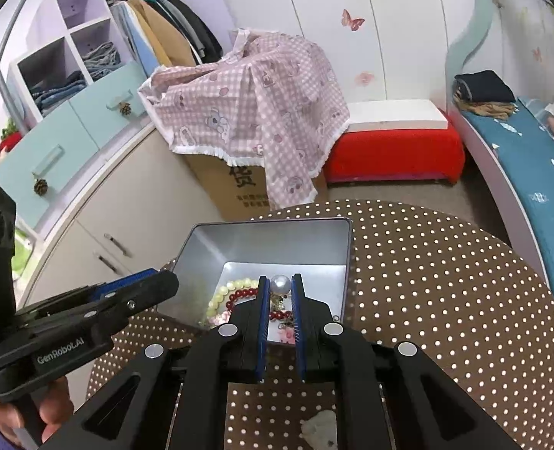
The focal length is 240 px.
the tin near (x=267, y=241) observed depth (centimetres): 21
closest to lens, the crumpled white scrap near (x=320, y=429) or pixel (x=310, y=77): crumpled white scrap near (x=320, y=429)
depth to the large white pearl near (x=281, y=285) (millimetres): 158
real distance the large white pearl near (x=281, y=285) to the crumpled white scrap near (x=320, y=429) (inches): 4
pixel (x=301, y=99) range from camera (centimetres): 77
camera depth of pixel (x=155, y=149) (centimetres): 78
